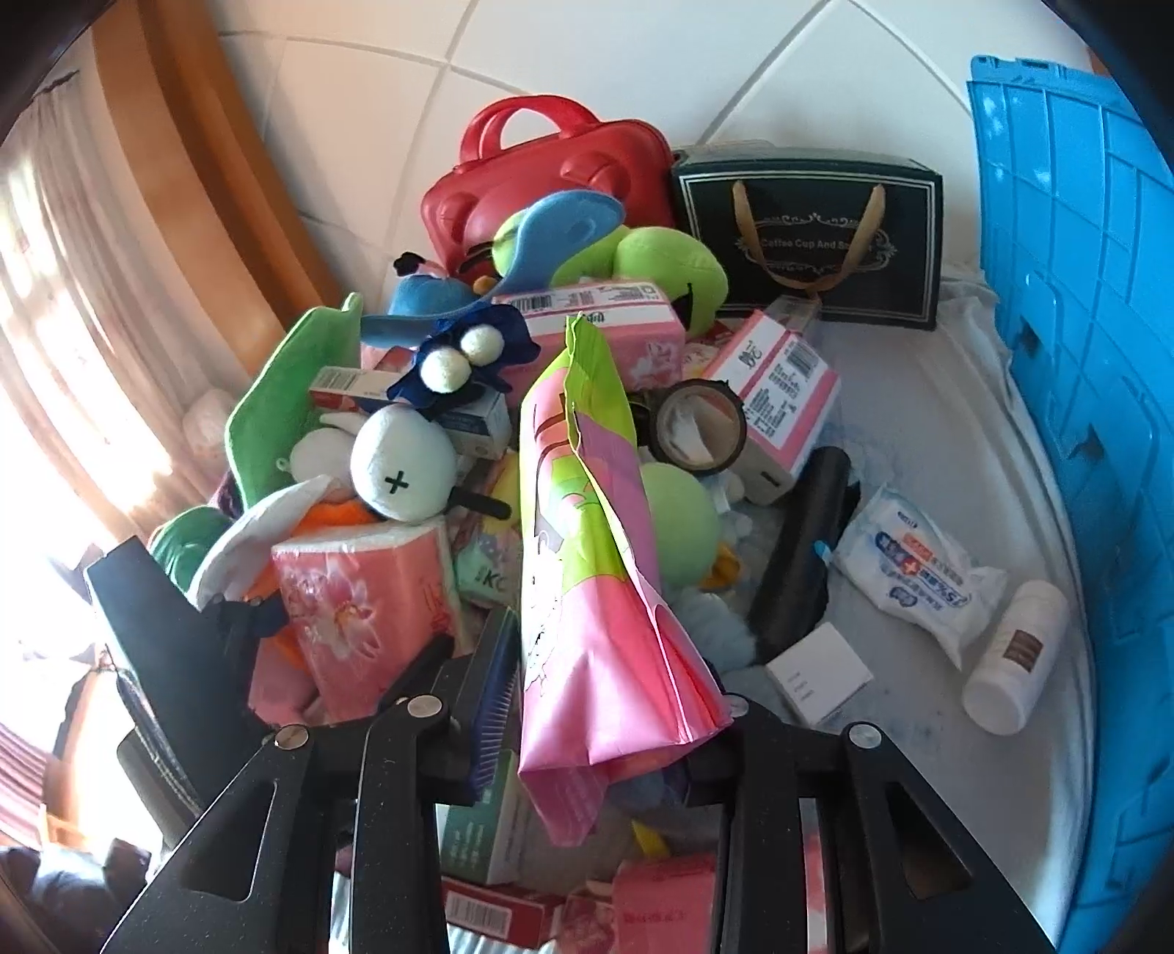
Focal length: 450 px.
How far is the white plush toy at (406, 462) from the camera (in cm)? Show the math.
Physical span ≈ 5.1 cm
Opposite edges: (375, 512), (432, 422)
Span in pixels = sqrt((432 - 375)^2 + (512 - 422)^2) = 107 px
Distance from the camera = focal length * physical span / span in pixels = 450 * 5.1 / 107 = 21.4 cm
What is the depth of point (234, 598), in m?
0.212
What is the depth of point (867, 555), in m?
0.231
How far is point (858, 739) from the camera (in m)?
0.063
